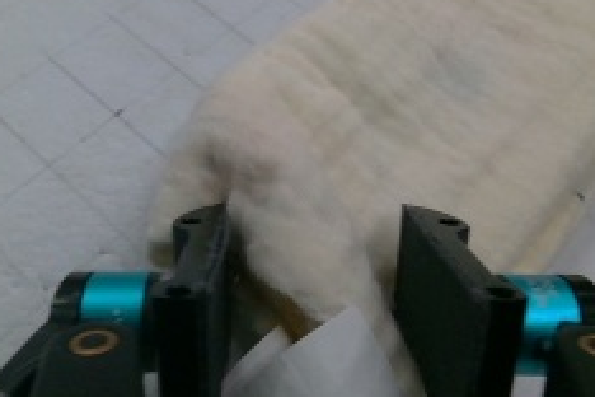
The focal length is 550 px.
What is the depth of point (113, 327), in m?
0.068
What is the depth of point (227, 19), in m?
0.145
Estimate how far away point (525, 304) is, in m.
0.065
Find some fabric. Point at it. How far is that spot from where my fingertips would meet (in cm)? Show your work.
Where the fingertips would meet: at (312, 257), depth ≈ 11.2 cm
Fabric: at (446, 95), depth ≈ 11.8 cm
Forward = object depth - fingertip depth = 11.8 - 11.2 = 0.6 cm
Right of the fingertips ≈ 2.9 cm
Down from the fingertips ≈ -3.4 cm
Straight-line distance = √(forward² + right² + down²) = √(0.6² + 2.9² + (-3.4)²) = 4.5 cm
